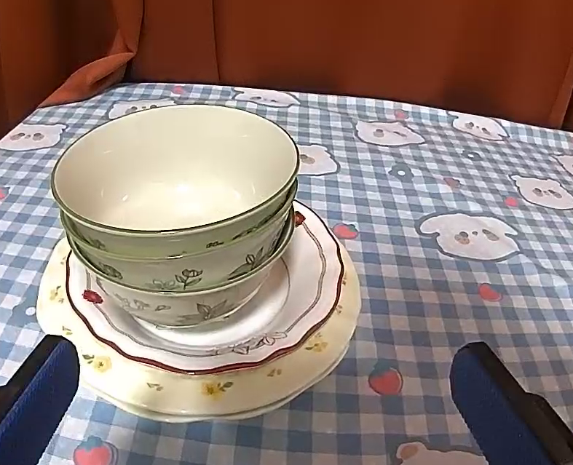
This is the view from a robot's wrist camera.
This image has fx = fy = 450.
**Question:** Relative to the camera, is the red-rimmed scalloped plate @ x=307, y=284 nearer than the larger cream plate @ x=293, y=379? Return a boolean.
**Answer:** false

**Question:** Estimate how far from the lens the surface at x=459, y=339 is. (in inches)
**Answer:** about 12.5 in

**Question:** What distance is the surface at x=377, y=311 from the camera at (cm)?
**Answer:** about 33.4 cm

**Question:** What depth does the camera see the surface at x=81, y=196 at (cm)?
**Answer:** about 22.0 cm

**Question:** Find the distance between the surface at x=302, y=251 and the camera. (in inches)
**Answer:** about 12.1 in

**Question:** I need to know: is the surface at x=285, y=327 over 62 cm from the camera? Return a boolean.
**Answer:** false

